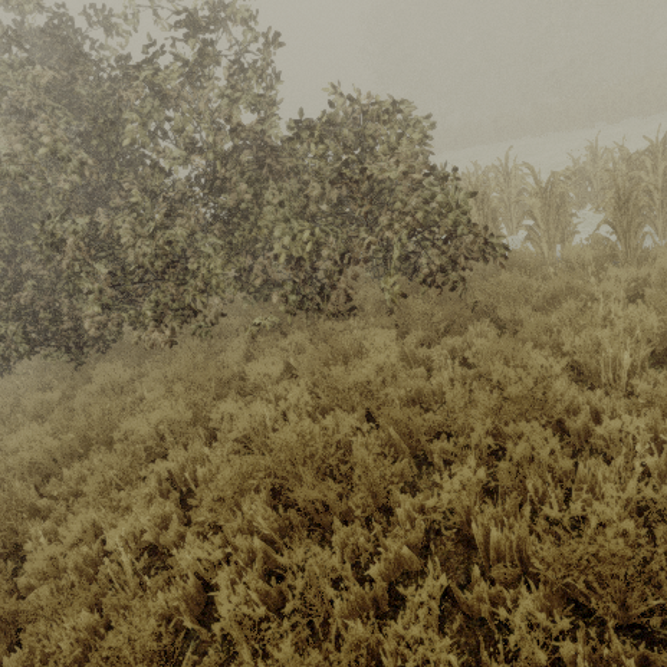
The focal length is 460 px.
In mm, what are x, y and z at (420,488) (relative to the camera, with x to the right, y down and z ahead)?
(785, 1381, 4169)

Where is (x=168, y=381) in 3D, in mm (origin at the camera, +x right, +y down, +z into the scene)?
(-2611, 754, 7417)

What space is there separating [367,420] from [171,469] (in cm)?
222

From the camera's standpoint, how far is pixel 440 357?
19.7 feet

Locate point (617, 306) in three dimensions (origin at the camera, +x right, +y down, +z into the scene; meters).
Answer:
(3.08, -0.29, 4.91)

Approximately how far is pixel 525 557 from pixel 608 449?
4.70 feet

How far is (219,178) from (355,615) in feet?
20.5

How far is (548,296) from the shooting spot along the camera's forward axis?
5888 millimetres

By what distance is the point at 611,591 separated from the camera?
2.54 m

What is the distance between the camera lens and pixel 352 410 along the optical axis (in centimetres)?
535

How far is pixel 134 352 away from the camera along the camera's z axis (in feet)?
30.1

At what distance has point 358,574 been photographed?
357cm

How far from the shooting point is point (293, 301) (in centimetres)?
706

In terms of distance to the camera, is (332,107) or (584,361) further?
(332,107)

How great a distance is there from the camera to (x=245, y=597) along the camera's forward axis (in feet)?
11.3

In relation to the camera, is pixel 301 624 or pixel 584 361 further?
pixel 584 361

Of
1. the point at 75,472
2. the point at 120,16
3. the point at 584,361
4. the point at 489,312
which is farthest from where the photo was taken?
the point at 120,16

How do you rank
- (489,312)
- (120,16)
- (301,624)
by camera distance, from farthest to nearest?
1. (120,16)
2. (489,312)
3. (301,624)

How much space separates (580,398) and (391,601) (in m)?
2.32

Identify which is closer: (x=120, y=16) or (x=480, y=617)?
(x=480, y=617)

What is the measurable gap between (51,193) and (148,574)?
6.84 metres

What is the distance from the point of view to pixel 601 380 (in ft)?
15.1
